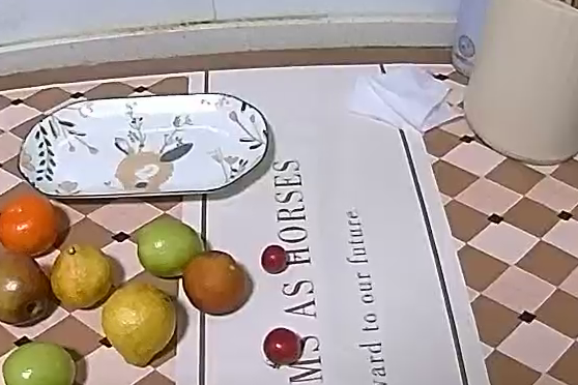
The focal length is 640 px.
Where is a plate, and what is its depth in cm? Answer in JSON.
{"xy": [147, 145], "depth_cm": 72.1}
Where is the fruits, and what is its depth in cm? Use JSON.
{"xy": [85, 274], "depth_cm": 56.8}
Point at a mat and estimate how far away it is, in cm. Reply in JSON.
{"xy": [565, 291], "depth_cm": 57.1}
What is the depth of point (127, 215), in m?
0.666
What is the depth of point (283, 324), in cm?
57.3
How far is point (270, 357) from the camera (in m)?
0.544
